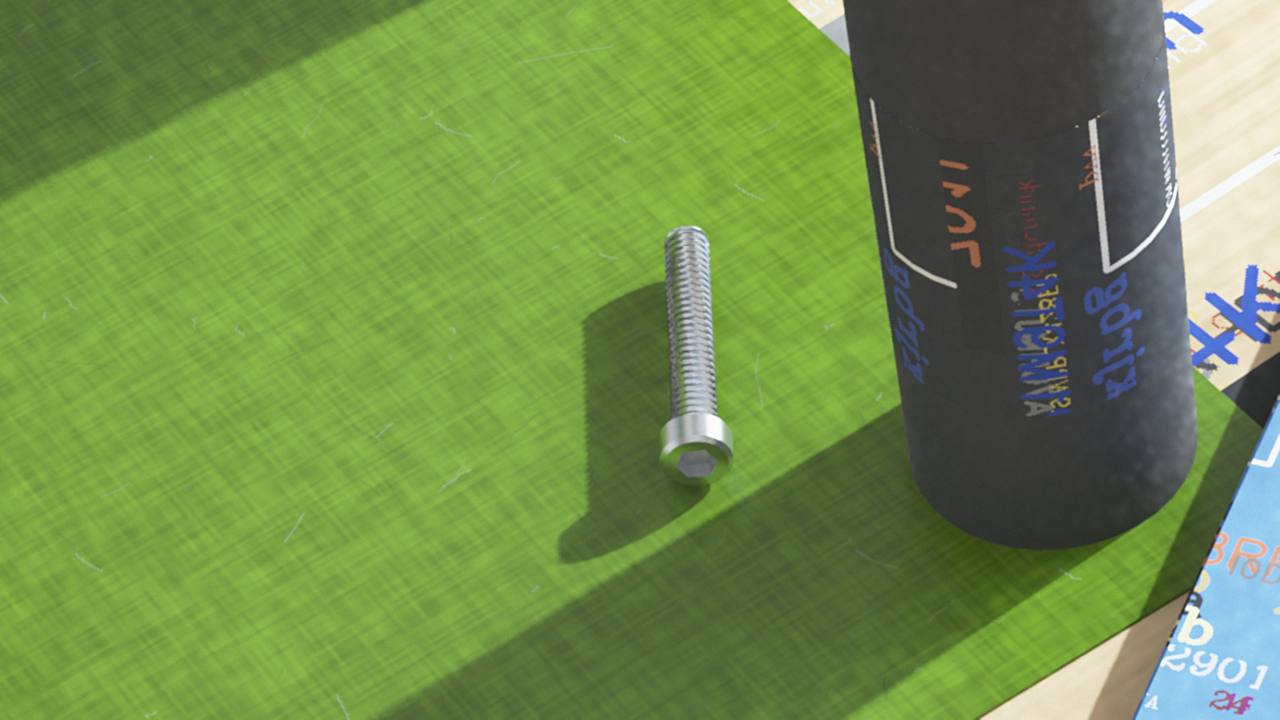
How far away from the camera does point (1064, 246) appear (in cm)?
89.9

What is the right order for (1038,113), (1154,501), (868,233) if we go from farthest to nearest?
(868,233) → (1154,501) → (1038,113)

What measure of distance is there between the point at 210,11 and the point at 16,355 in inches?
4.49

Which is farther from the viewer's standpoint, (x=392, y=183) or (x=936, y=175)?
(x=392, y=183)

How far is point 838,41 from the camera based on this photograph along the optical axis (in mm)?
1077

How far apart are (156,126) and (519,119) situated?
0.281ft

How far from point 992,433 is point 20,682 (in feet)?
0.682

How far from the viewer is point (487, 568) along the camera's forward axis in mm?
978

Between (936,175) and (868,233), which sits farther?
(868,233)

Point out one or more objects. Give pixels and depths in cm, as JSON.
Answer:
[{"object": "bolt", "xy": [692, 367], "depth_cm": 99.3}]

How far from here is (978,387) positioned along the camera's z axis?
929 millimetres

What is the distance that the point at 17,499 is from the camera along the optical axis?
1.011m

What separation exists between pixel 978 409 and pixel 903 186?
0.058 metres

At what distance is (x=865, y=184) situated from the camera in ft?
3.417

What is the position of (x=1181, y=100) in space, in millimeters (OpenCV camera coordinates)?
(120, -58, 1047)

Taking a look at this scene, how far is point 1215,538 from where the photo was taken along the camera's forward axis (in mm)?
942

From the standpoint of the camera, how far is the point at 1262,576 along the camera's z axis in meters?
0.932

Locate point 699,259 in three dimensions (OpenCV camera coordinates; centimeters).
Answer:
(1.3, -2.2, 101.6)
